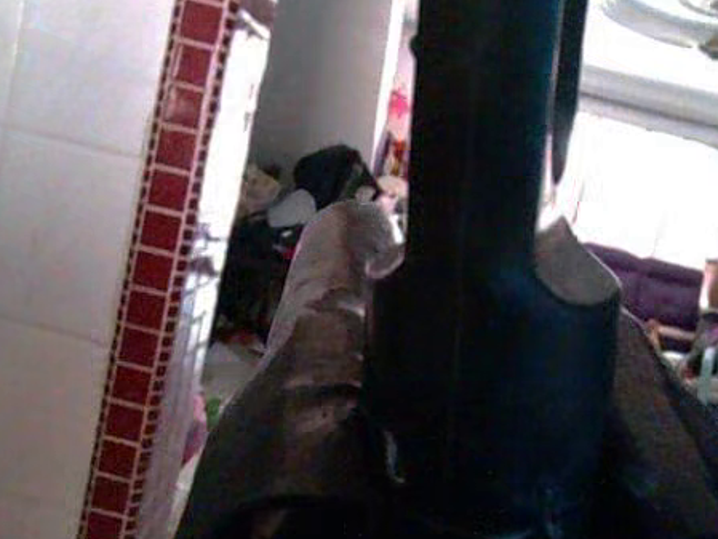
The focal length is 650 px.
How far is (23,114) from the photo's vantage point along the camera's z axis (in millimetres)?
747

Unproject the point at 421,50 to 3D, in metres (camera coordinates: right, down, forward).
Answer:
(0.006, -0.021, 0.061)

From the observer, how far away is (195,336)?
88.5 centimetres

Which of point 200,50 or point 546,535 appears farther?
point 200,50

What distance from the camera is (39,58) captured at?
731mm

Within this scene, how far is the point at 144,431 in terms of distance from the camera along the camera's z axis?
2.614 ft

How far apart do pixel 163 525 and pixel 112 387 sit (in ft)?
0.98

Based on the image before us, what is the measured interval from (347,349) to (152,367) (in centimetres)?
75.6

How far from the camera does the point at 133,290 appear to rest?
764mm

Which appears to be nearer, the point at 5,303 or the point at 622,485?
the point at 622,485

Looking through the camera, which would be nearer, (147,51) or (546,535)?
(546,535)

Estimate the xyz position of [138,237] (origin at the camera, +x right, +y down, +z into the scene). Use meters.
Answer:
(-0.247, -0.037, 0.752)

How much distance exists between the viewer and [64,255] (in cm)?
77.0

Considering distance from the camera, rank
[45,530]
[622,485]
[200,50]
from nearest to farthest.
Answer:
1. [622,485]
2. [200,50]
3. [45,530]

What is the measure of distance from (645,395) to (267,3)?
33.07 inches

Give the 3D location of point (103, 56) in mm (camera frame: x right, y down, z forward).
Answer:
(-276, -231, 719)

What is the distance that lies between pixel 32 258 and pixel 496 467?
82.1 cm

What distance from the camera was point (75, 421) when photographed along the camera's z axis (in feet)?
2.66

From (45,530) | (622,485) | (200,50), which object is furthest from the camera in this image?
(45,530)

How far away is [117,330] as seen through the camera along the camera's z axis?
777 mm

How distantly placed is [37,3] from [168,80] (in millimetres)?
164

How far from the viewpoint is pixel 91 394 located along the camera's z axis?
80.0cm

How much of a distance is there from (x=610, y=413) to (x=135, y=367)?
0.78 m
